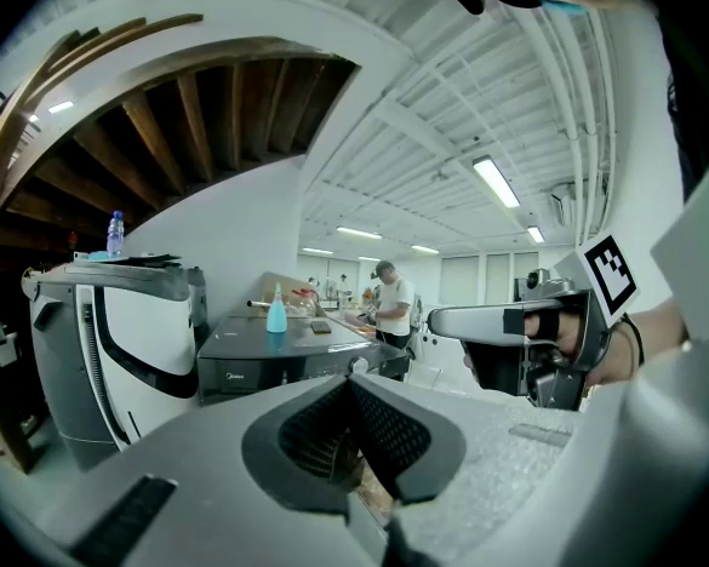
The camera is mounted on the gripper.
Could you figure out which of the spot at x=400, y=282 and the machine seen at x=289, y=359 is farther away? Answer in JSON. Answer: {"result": "spot at x=400, y=282"}
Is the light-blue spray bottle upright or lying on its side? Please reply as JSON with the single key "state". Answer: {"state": "upright"}
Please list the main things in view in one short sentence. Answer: The photo shows a wooden staircase, a black-and-white machine, a Midea appliance, bottles, a person in the background, a hand-held device with a black-and-white marker, and gripper jaws.
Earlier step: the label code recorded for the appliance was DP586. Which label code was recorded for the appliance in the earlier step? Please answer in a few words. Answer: The code was DP586.
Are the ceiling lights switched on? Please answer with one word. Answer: Yes
